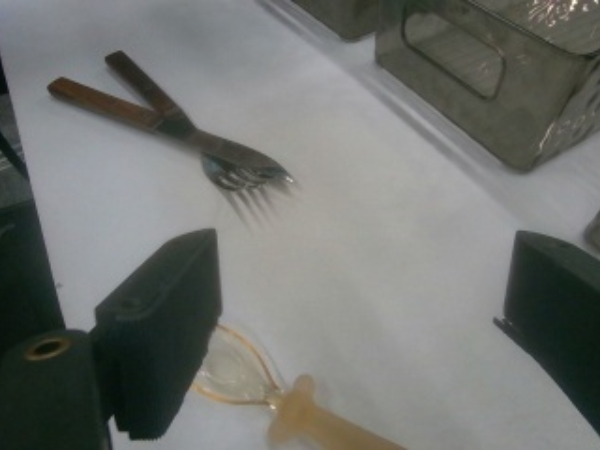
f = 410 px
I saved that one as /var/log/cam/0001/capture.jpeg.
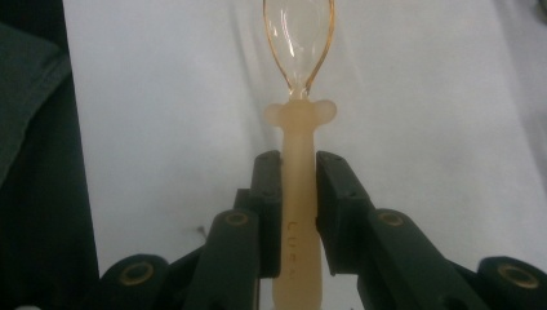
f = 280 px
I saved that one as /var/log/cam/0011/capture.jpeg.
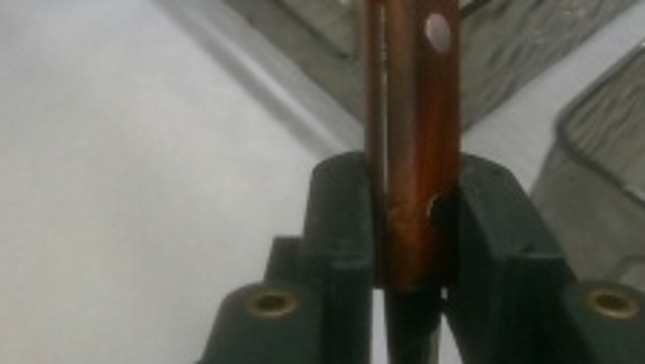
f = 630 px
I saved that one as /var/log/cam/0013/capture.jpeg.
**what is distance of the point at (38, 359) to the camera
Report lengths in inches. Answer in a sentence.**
From the lens, the point at (38, 359) is about 8.0 inches away.

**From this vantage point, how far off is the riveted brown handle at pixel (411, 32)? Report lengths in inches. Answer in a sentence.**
As far as I can tell, the riveted brown handle at pixel (411, 32) is 3.3 inches from the camera.

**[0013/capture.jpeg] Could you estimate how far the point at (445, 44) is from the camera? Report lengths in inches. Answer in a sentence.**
Seen from the camera, the point at (445, 44) lies at a depth of 3.3 inches.

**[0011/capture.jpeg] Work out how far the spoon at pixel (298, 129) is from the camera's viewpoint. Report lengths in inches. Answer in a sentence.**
The spoon at pixel (298, 129) appears at a camera distance of 3.6 inches.

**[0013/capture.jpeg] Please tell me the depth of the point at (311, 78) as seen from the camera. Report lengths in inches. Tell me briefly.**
The scene depth at the point at (311, 78) is 10.3 inches.

